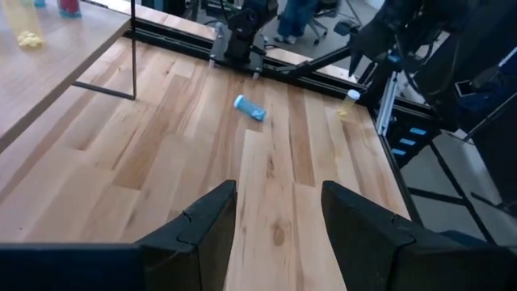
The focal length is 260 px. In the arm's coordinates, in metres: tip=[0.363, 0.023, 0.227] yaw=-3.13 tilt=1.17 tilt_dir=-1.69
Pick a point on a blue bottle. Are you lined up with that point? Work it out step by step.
Blue bottle: pixel (250, 107)
Where the gripper would land if it went straight down: below the picture
Gap right in the picture ≈ 0.029 m
Gap up in the picture ≈ 0.362 m
Picture right, in the arm's axes = (cos(yaw), sin(yaw)) = (cos(-3.13), sin(-3.13)) = (-1.000, -0.012)
Picture up, in the arm's axes = (-sin(yaw), cos(yaw)) = (0.012, -1.000)
Move = gap right · picture right + gap up · picture up = 0.029 · (-1.000, -0.012) + 0.362 · (0.012, -1.000) = (-0.025, -0.362) m
Target = tip + move = (0.363, 0.023) + (-0.025, -0.362) = (0.338, -0.339) m
Length of the move = √((-0.025)² + (-0.362)²) = 0.363 m
Lined up (within 0.02 m)? 0.363 ≥ 0.02, so no
